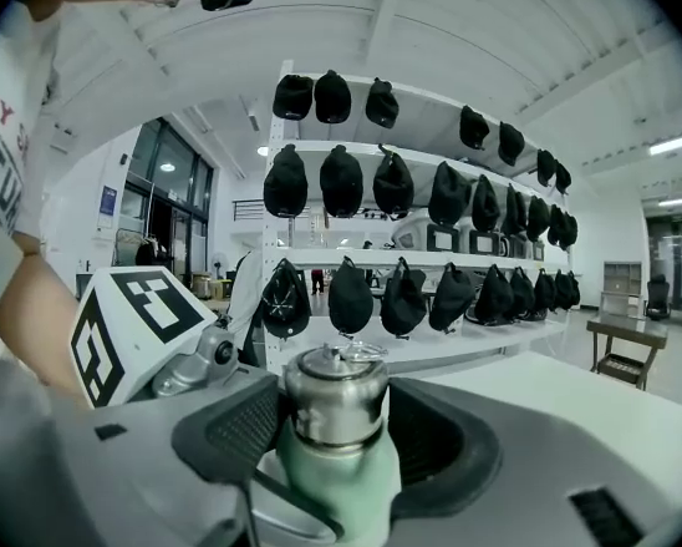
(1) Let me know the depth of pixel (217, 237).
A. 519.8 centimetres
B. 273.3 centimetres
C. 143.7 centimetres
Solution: A. 519.8 centimetres
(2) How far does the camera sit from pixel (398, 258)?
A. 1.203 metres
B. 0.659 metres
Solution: B. 0.659 metres
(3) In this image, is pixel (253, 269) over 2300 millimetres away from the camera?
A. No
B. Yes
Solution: A. No
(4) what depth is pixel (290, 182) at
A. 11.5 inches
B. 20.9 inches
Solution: B. 20.9 inches
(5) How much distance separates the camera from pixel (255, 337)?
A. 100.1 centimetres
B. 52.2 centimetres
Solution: A. 100.1 centimetres
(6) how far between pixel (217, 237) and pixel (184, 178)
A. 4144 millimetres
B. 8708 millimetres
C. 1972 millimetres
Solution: C. 1972 millimetres
